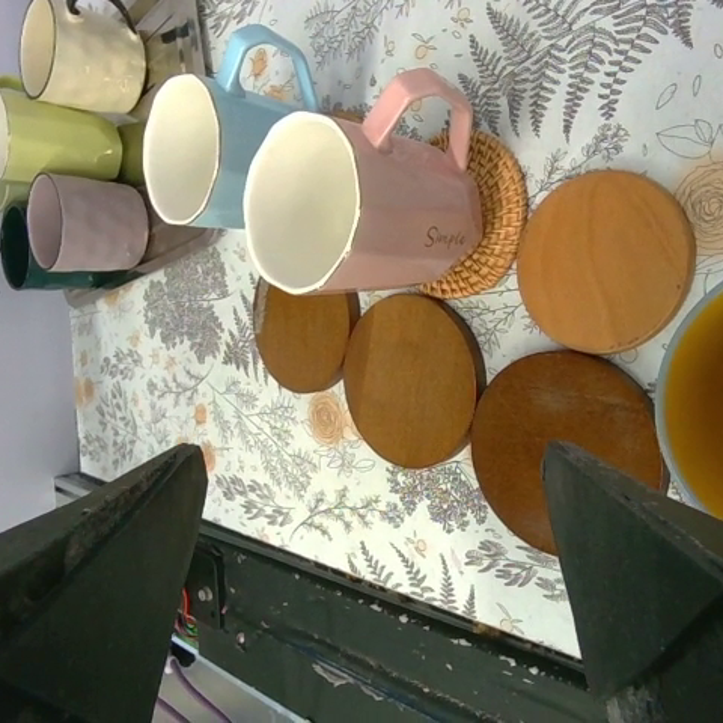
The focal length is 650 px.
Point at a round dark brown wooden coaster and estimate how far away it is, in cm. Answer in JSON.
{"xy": [564, 398], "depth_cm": 33.5}
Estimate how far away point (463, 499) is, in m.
0.399
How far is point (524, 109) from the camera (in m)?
0.349
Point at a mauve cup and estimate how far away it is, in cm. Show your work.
Location: (89, 214)
Endpoints: (27, 222), (148, 222)
Size in the image = 148 − 27 = 121 px
Real size ≈ 11.9 cm
Distance from the camera = focal length × real size / size in the image = 650 × 11.9 / 121 = 63.9 cm
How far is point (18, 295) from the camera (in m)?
0.831
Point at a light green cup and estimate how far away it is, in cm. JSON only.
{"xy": [39, 136], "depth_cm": 58.6}
